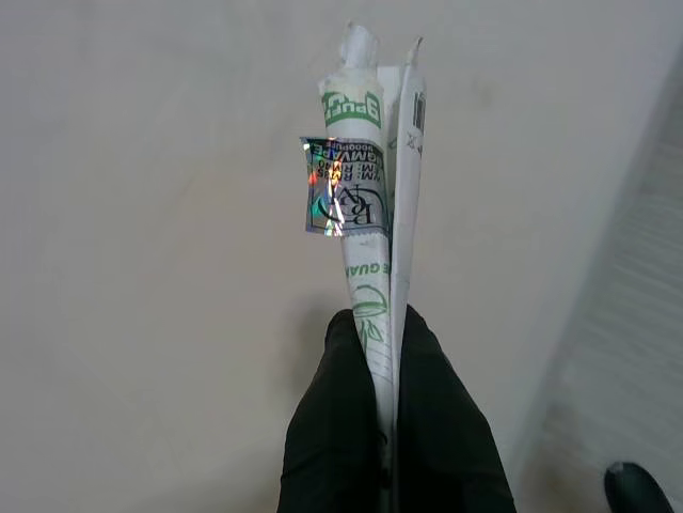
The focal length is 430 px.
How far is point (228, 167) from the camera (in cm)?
32.1
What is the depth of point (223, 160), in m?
0.324
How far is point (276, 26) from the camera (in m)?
0.353
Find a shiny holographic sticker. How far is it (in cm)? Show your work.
Location: (347, 191)
Edge pixels: (342, 139), (348, 234)
Size in pixels = √((348 − 342)² + (234 − 139)²) = 95 px
Real size ≈ 1.9 cm
Distance = focal length × real size / size in pixels = 430 × 1.9 / 95 = 8.6 cm
